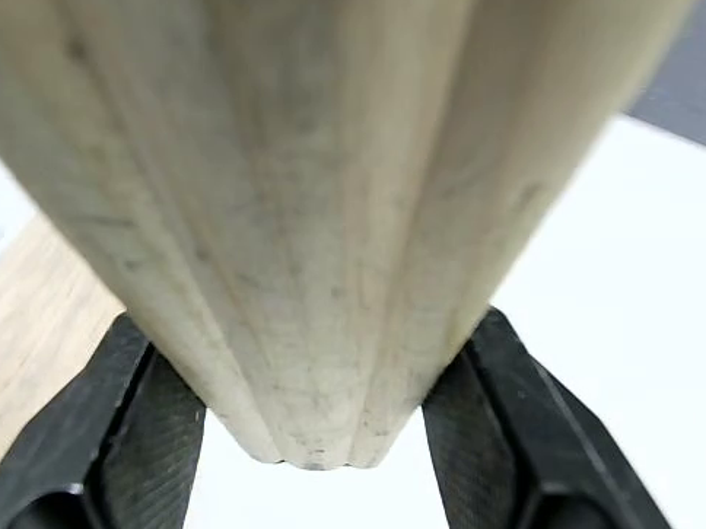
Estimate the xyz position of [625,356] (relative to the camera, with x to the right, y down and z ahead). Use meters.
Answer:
(0.149, 0.051, 0.258)

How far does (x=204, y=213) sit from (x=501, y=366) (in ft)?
0.148

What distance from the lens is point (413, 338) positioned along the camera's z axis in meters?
0.061

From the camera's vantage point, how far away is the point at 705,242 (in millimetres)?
304

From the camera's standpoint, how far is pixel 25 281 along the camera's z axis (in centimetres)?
22.9

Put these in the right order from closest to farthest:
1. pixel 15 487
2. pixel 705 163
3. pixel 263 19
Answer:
1. pixel 263 19
2. pixel 15 487
3. pixel 705 163

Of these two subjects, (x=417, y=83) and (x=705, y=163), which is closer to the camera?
(x=417, y=83)

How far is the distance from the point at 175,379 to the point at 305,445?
3.8 centimetres

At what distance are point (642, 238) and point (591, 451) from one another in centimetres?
29.4

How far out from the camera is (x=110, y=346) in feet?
0.207

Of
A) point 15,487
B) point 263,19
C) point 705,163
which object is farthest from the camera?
point 705,163

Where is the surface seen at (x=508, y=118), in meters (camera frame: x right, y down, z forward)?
(0.013, -0.012, 0.038)

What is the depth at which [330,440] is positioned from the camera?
9.0 centimetres

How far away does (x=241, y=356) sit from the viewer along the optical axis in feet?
0.199

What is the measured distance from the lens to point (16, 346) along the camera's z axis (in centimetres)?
21.0

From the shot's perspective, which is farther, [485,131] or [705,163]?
[705,163]

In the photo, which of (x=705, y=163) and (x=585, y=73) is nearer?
(x=585, y=73)

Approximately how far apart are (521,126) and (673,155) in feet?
1.257

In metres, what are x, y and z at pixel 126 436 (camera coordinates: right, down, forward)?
(-0.029, 0.022, 0.055)

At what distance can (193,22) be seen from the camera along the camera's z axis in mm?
30

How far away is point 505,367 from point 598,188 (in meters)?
0.310

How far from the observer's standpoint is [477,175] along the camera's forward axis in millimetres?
42

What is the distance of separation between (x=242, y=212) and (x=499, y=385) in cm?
4.2
